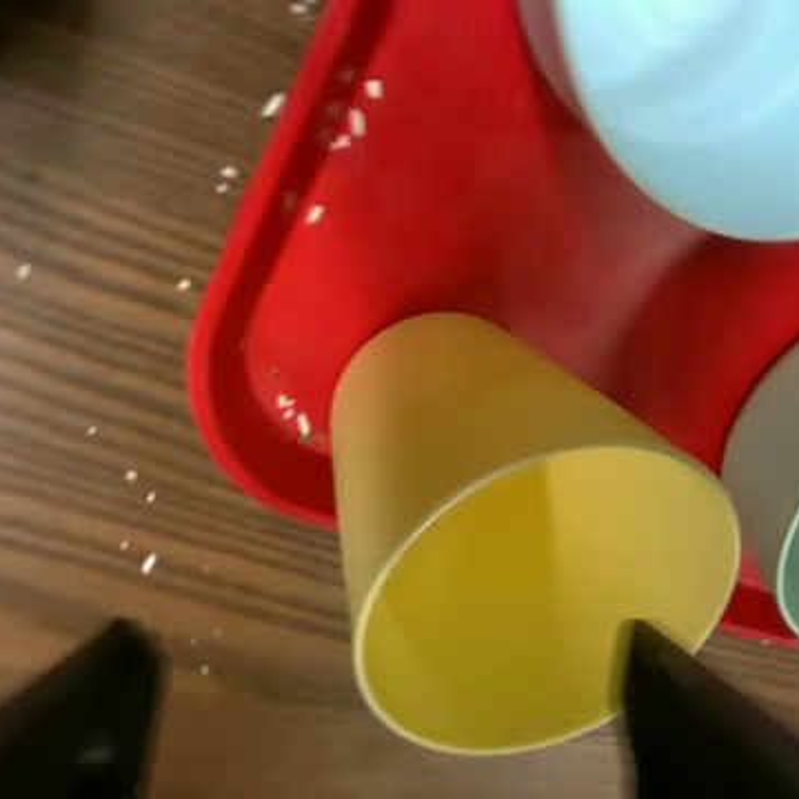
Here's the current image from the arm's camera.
Imagine someone sliding the pale blue bowl at [782, 112] over to the red tray at [487, 220]. Right or left, in the image?
1: right 2: left
2
Hey, if I nudge the gripper 30 centimetres forward, are the fingertips going to end up short of the red tray at [487, 220]?
1: Yes 2: No
2
